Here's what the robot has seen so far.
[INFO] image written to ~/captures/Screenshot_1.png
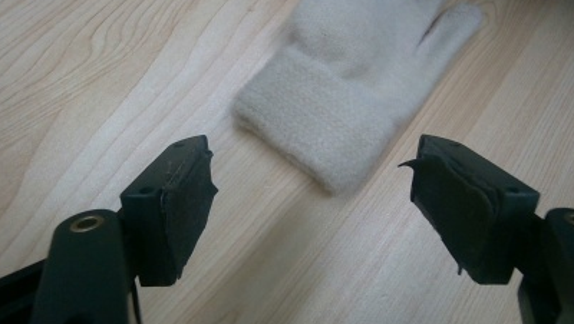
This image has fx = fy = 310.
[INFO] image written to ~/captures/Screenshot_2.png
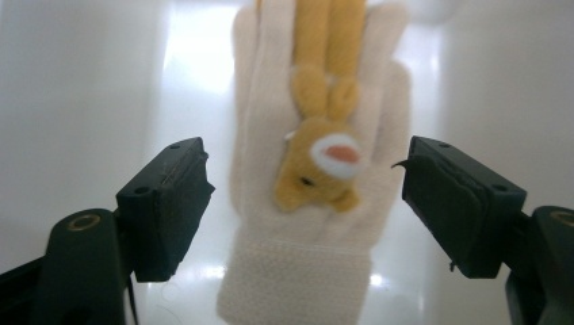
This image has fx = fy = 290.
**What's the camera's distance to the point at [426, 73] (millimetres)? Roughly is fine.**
193 millimeters

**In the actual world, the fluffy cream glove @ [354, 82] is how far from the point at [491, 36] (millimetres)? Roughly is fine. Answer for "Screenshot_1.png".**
117 millimeters

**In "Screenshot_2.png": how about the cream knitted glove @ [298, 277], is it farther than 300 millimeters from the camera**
No

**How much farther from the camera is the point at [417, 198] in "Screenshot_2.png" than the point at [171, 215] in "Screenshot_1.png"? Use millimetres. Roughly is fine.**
21 millimeters

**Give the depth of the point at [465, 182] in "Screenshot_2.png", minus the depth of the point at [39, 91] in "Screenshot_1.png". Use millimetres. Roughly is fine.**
-88 millimeters

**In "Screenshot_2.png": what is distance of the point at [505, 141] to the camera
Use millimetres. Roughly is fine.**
194 millimeters

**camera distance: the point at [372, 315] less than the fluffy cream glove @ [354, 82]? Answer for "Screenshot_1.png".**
Yes

